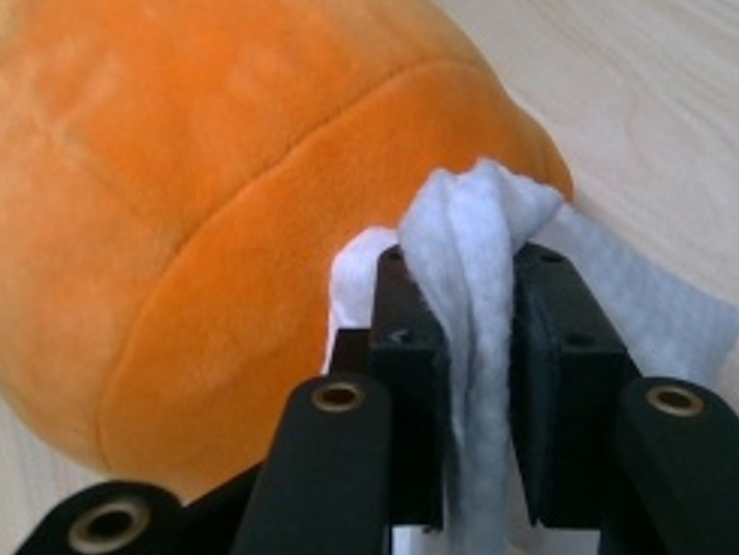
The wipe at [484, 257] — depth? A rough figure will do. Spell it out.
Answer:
Nine centimetres.
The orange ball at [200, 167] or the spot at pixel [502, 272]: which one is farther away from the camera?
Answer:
The orange ball at [200, 167].
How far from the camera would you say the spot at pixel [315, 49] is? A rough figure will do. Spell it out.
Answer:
Eleven centimetres.
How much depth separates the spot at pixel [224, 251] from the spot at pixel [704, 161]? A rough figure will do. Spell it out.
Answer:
Six centimetres.
